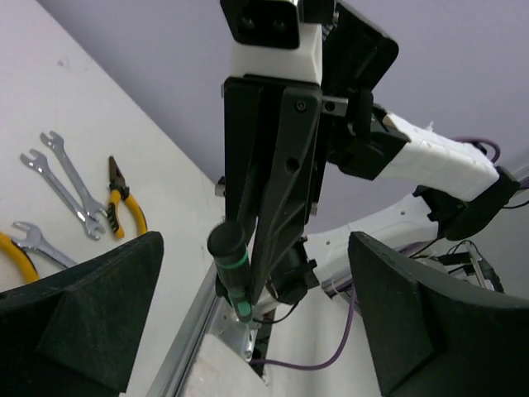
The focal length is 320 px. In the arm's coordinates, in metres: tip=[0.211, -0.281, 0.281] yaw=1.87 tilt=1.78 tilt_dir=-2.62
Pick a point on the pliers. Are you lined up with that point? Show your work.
Pliers: at (120, 192)
Where the gripper would land if lowered vertically: (239, 249)
Offset right in the image ≈ -0.034 m
Offset up in the image ≈ 0.310 m
Image right, in the arm's axes = (cos(yaw), sin(yaw)) = (cos(1.87), sin(1.87)) = (-0.295, 0.956)
Image up, in the arm's axes = (-sin(yaw), cos(yaw)) = (-0.956, -0.295)
Move = offset right × image right + offset up × image up = -0.034 × (-0.295, 0.956) + 0.310 × (-0.956, -0.295) = (-0.286, -0.124) m
Target = tip + move = (0.211, -0.281) + (-0.286, -0.124) = (-0.075, -0.405) m
Length of the move = √((-0.286)² + (-0.124)²) = 0.312 m
Lined up (within 0.02 m)? 0.312 ≥ 0.02, so no
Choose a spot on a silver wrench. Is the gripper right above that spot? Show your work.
Silver wrench: at (35, 243)
Where the gripper would land if lowered vertically: (239, 249)
Offset right in the image ≈ -0.075 m
Offset up in the image ≈ 0.162 m
Image right, in the arm's axes = (cos(yaw), sin(yaw)) = (cos(1.87), sin(1.87)) = (-0.295, 0.956)
Image up, in the arm's axes = (-sin(yaw), cos(yaw)) = (-0.956, -0.295)
Move = offset right × image right + offset up × image up = -0.075 × (-0.295, 0.956) + 0.162 × (-0.956, -0.295) = (-0.133, -0.119) m
Target = tip + move = (0.211, -0.281) + (-0.133, -0.119) = (0.078, -0.400) m
Length of the move = √((-0.133)² + (-0.119)²) = 0.178 m
Lined up (within 0.02 m)? 0.178 ≥ 0.02, so no
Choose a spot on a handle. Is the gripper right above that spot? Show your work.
Handle: at (17, 255)
Where the gripper would land if lowered vertically: (239, 249)
Offset right in the image ≈ -0.080 m
Offset up in the image ≈ 0.131 m
Image right, in the arm's axes = (cos(yaw), sin(yaw)) = (cos(1.87), sin(1.87)) = (-0.295, 0.956)
Image up, in the arm's axes = (-sin(yaw), cos(yaw)) = (-0.956, -0.295)
Move = offset right × image right + offset up × image up = -0.080 × (-0.295, 0.956) + 0.131 × (-0.956, -0.295) = (-0.102, -0.115) m
Target = tip + move = (0.211, -0.281) + (-0.102, -0.115) = (0.109, -0.396) m
Length of the move = √((-0.102)² + (-0.115)²) = 0.154 m
Lined up (within 0.02 m)? 0.154 ≥ 0.02, so no
